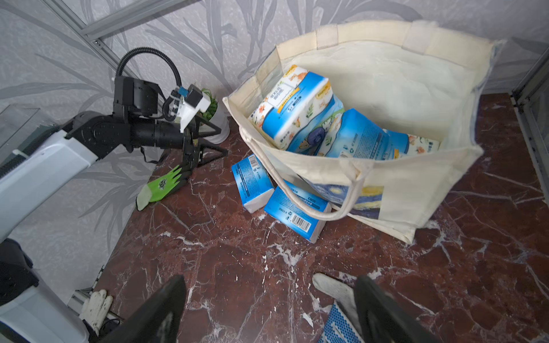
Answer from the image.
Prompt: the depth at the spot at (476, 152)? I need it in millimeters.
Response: about 170 mm

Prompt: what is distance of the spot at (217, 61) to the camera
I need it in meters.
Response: about 0.636 m

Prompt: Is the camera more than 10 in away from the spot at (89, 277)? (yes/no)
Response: yes

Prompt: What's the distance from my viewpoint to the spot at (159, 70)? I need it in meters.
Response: about 0.730 m

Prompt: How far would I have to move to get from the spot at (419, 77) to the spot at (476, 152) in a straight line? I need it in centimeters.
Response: about 19.3 cm

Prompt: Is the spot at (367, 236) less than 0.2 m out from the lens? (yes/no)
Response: no

